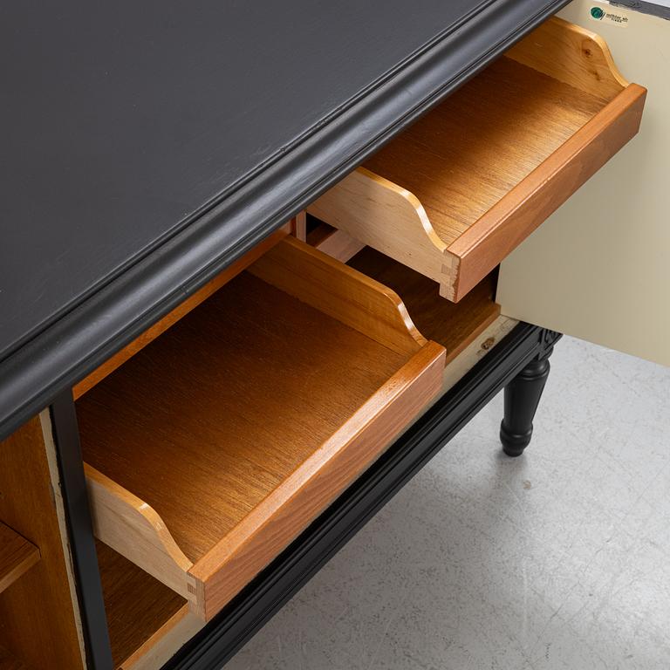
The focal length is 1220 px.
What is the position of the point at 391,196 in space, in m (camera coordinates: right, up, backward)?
(0.04, 0.11, -0.93)

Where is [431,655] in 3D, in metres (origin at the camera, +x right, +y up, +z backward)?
(0.12, -0.38, -1.45)

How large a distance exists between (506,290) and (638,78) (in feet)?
0.97

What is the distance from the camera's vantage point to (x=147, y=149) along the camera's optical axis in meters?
0.82

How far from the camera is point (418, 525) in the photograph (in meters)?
1.60

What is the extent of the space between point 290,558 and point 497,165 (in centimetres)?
42

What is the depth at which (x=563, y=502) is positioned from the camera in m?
1.63

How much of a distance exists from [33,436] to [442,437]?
0.63 metres

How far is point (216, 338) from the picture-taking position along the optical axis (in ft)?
3.44

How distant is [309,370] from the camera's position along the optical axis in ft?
3.32

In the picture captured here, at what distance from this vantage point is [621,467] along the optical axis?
5.51ft

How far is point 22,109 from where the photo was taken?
0.84 metres

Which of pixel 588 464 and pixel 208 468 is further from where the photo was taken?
pixel 588 464

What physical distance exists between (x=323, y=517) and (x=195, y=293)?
0.43m

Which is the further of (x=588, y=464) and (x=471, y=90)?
(x=588, y=464)

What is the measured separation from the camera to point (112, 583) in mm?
1077

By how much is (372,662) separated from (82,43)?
2.77 feet

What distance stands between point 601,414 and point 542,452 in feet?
0.39

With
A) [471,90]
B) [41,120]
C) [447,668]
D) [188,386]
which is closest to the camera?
[41,120]

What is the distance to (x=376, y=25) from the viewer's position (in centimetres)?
96

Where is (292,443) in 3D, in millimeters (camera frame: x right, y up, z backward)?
(-33, -85, -947)

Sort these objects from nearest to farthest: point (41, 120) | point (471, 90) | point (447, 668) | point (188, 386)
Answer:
point (41, 120)
point (188, 386)
point (471, 90)
point (447, 668)

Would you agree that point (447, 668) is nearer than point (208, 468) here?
No
